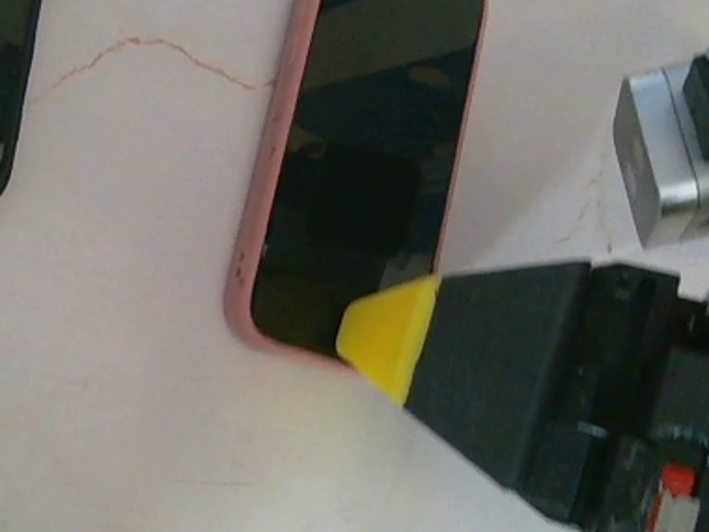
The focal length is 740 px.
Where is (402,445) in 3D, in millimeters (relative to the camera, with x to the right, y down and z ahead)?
(16, 62, 253)

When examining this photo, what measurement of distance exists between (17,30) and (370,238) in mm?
117

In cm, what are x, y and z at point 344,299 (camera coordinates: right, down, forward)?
(-0.4, 1.0, 22.6)

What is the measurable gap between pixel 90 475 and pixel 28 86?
0.318 ft

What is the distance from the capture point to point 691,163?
0.647 ft

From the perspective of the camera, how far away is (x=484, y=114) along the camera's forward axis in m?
0.288

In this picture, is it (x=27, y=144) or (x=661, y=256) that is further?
(x=661, y=256)

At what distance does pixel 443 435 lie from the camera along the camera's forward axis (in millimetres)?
181

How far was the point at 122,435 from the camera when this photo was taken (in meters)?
0.183

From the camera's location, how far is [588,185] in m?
0.338

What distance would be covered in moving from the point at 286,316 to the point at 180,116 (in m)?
0.063

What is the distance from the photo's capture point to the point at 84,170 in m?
0.179

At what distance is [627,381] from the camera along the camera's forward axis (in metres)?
0.174

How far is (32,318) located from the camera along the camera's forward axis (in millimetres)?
168

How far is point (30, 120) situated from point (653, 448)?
0.156 m

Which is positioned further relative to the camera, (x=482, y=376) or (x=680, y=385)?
(x=482, y=376)
